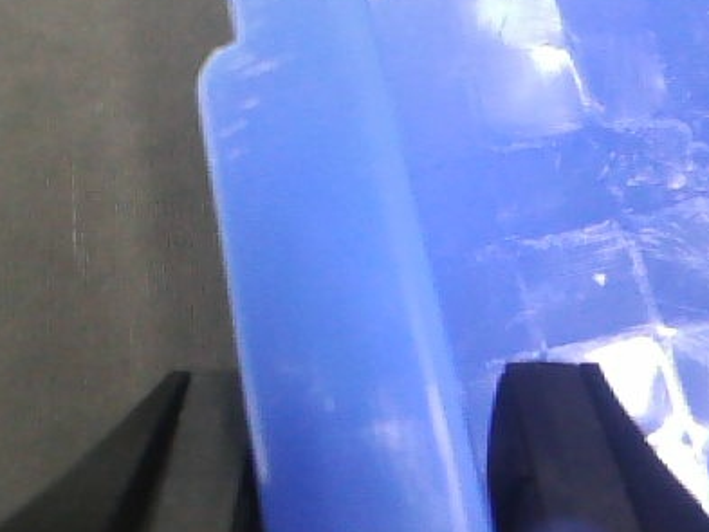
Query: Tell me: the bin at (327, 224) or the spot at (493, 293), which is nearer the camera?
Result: The bin at (327, 224) is closest.
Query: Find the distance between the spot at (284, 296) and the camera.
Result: Approximately 0.091 m.
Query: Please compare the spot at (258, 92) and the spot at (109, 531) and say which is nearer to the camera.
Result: The spot at (109, 531) is nearer the lens.
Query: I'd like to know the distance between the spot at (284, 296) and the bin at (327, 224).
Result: I get 0.009 m.
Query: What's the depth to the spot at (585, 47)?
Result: That's 0.285 m.
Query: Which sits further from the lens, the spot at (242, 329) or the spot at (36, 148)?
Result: That would be the spot at (36, 148).
